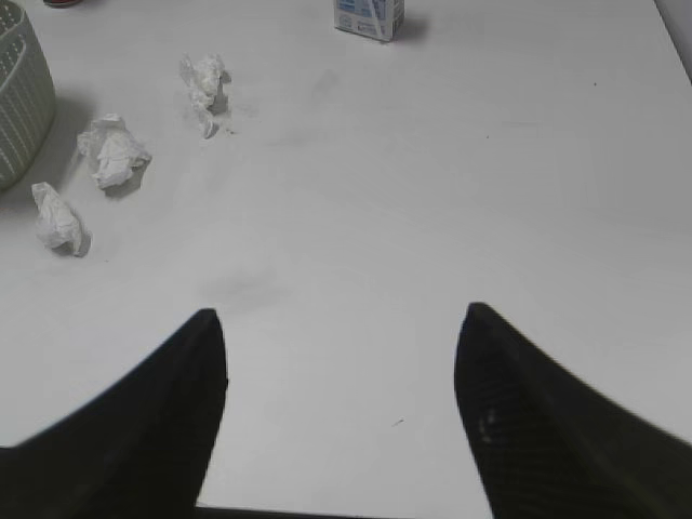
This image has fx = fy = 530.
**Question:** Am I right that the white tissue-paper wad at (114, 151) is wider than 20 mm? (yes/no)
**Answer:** Yes

